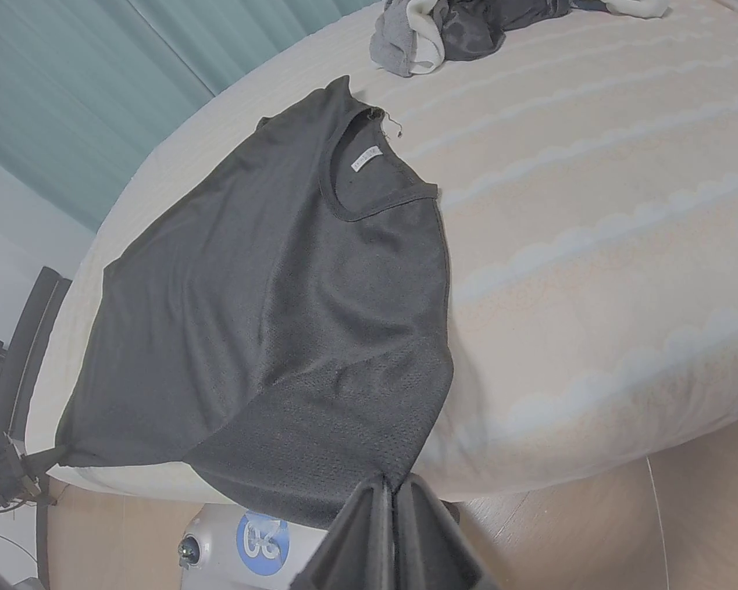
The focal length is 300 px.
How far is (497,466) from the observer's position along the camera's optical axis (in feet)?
0.429

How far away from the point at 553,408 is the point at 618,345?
0.147 feet

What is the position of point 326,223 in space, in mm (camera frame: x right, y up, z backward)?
(-33, 55, -231)

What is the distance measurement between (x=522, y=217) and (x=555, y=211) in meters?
0.021

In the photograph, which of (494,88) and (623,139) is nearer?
(623,139)

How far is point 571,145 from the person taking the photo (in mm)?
186

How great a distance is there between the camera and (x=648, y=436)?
0.109 metres

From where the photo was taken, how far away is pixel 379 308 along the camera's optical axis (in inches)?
6.79

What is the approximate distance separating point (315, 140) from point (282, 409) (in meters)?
0.262

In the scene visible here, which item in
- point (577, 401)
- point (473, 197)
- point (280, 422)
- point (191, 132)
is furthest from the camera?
point (191, 132)

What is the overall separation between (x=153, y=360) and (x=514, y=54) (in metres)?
0.526

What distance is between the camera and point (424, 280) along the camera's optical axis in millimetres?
169

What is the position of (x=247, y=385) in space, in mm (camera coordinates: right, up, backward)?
(-82, -59, -190)

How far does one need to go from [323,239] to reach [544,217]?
15.3 cm

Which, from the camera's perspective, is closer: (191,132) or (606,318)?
(606,318)

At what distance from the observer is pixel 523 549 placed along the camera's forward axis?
13.94 inches

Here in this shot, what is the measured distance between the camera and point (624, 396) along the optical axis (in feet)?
0.357

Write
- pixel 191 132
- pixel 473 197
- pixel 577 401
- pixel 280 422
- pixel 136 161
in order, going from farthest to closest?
pixel 136 161 → pixel 191 132 → pixel 473 197 → pixel 280 422 → pixel 577 401

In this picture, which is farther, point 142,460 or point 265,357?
point 142,460

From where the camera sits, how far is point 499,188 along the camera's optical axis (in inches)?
7.65

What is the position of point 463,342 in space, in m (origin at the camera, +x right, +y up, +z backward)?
(0.050, -0.024, -0.153)

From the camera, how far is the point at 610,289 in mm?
128

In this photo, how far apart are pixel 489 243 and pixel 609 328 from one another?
84 millimetres
